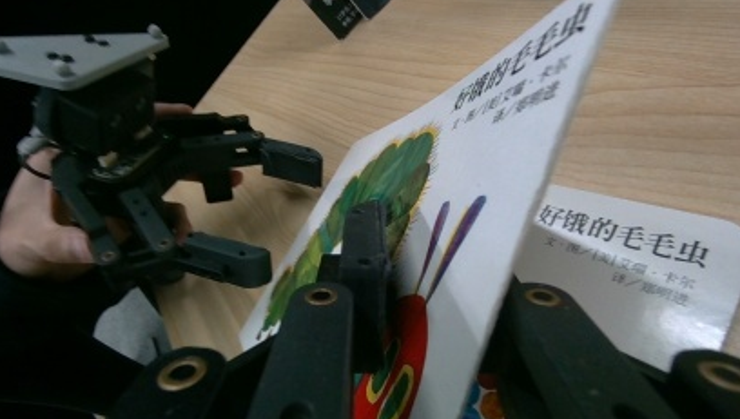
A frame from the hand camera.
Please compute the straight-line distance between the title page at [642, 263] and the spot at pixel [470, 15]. around 19.1 cm
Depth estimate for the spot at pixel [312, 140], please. around 29.7 cm
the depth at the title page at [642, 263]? around 13.2 cm
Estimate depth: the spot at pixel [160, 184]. around 21.7 cm
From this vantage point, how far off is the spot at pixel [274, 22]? around 48.7 cm
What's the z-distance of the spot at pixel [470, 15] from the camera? around 25.4 cm
